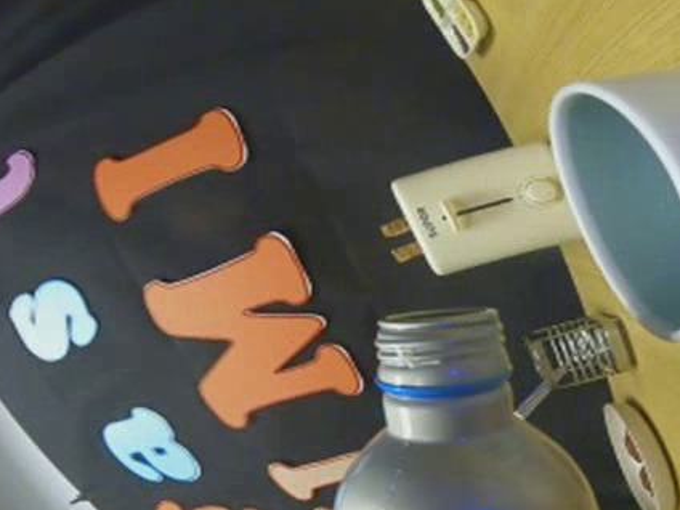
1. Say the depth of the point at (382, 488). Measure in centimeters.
9.5cm.
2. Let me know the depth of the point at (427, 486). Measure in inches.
3.6in.
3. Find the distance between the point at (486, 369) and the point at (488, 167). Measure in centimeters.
29.0cm.
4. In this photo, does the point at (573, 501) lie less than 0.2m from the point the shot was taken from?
Yes.
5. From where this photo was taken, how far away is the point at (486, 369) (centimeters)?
9.7cm.
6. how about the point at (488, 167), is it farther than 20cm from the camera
Yes.
